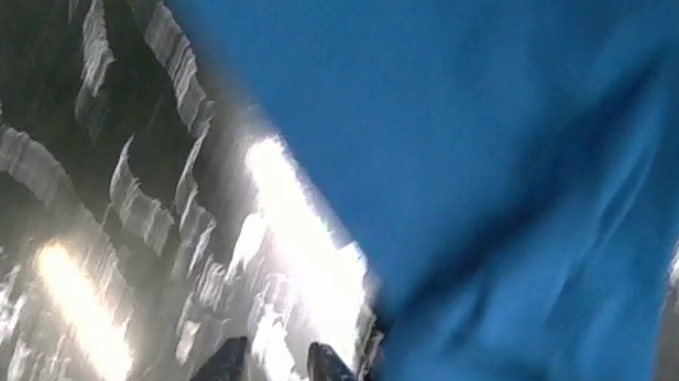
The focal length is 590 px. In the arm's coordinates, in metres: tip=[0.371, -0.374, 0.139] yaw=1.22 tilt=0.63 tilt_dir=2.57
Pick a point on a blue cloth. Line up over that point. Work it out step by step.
Blue cloth: pixel (498, 84)
Where the gripper would land: (240, 252)
Gap right in the picture: about 0.108 m
Gap up in the picture: about 0.074 m
Picture right, in the arm's axes = (cos(yaw), sin(yaw)) = (cos(1.22), sin(1.22)) = (0.344, 0.939)
Picture up, in the arm's axes = (-sin(yaw), cos(yaw)) = (-0.939, 0.344)
Move = gap right * picture right + gap up * picture up = 0.108 * (0.344, 0.939) + 0.074 * (-0.939, 0.344) = (-0.032, 0.127) m
Goal = tip + move = (0.371, -0.374) + (-0.032, 0.127) = (0.339, -0.247) m
Distance to move = sqrt((-0.032)^2 + 0.127^2) = 0.131 m
Lined up to begin with (within 0.02 m)? 0.131 >= 0.02, so no
